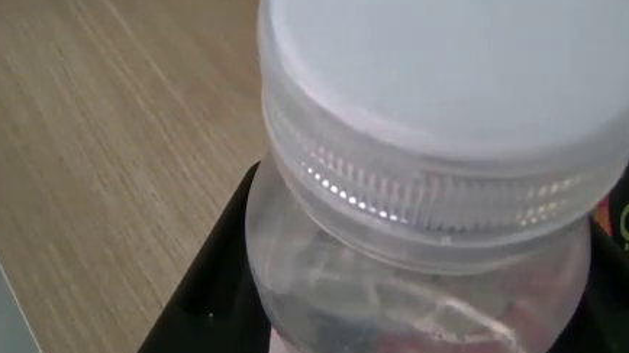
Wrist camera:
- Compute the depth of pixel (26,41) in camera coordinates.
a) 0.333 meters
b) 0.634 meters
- a)
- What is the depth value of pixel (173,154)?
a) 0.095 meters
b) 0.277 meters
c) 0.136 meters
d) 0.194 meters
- b)
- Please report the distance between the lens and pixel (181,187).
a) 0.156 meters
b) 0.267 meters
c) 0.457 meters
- b)
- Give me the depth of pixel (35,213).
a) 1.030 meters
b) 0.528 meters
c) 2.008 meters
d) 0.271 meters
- d)
